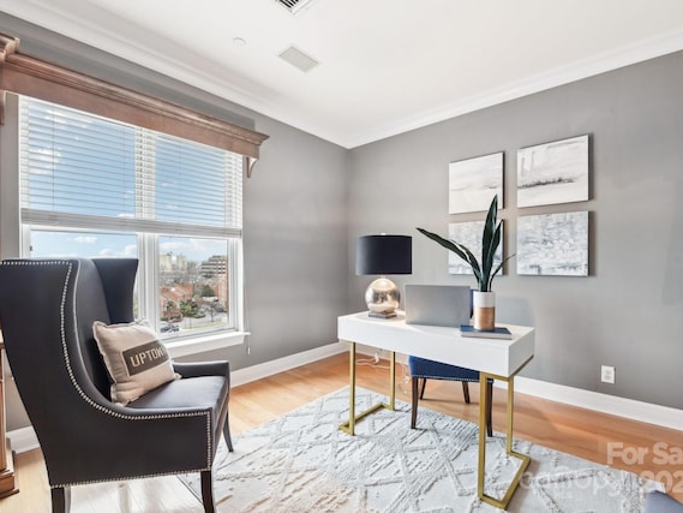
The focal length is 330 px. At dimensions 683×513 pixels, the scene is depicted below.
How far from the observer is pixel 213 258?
2873 millimetres

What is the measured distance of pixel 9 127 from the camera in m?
1.87

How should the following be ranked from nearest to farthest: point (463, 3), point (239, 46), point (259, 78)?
point (463, 3)
point (239, 46)
point (259, 78)

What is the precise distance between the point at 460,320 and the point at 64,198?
8.16 ft

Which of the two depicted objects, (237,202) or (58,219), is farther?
(237,202)

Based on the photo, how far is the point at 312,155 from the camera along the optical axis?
363 centimetres

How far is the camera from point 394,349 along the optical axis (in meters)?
1.80

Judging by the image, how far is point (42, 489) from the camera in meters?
1.62

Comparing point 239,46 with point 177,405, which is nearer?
point 177,405

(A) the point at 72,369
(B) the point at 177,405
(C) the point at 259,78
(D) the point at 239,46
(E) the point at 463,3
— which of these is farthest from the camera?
(C) the point at 259,78

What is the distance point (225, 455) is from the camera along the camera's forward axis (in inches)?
73.3

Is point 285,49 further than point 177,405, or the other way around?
point 285,49

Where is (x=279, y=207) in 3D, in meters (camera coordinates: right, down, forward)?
(-0.63, -0.49, 3.29)

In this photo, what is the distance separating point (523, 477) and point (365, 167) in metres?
3.18

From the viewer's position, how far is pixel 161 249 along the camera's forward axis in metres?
2.53

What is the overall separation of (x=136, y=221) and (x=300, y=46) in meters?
1.70

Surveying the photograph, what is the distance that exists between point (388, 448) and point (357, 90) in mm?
2780

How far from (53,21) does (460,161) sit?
308cm

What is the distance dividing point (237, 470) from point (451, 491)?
3.59ft

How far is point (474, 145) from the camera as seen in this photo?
118 inches

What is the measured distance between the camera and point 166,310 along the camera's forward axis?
256 centimetres

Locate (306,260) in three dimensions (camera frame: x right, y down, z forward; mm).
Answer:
(-377, 40, 3560)

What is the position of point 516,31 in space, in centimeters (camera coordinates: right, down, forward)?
(114, -146, 210)
